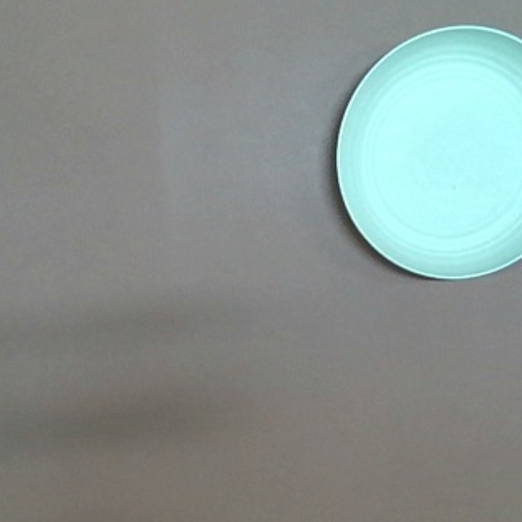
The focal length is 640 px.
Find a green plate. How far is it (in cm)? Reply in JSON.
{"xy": [461, 143], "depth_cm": 60.2}
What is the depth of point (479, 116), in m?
0.598
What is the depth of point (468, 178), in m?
0.607
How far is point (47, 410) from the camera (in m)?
0.656
